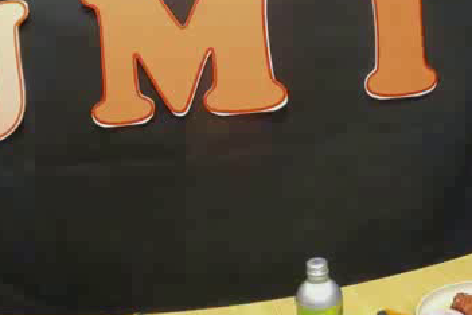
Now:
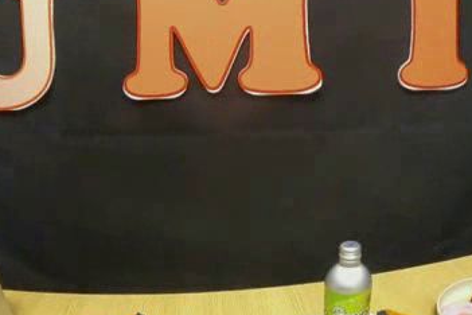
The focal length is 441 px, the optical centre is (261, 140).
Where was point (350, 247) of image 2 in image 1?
[316, 263]
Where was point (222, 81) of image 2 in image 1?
[188, 104]
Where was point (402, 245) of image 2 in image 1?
[379, 255]
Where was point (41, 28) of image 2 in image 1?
[9, 62]
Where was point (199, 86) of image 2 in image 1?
[166, 110]
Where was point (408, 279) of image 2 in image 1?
[386, 288]
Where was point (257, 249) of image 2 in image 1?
[237, 266]
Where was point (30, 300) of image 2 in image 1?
out of view
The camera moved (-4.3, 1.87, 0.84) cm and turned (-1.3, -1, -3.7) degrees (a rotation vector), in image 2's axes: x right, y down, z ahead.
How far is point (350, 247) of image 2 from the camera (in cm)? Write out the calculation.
In image 1: (316, 263)
Lens distortion: too large to triangulate
Depth by eye ≈ 51.7 cm
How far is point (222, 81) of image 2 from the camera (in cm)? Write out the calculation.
In image 1: (188, 104)
Lens distortion: too large to triangulate
Depth by eye ≈ 77.6 cm
